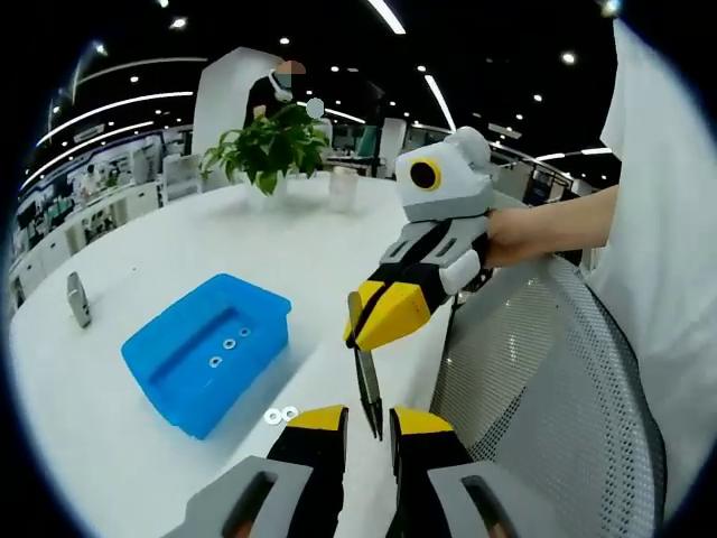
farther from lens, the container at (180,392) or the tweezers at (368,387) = container
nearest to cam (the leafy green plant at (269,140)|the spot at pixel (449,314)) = spot at pixel (449,314)
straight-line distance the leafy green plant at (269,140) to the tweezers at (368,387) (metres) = 0.626
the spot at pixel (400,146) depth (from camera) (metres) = 4.890
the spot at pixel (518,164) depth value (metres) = 4.189
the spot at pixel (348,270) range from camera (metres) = 0.404
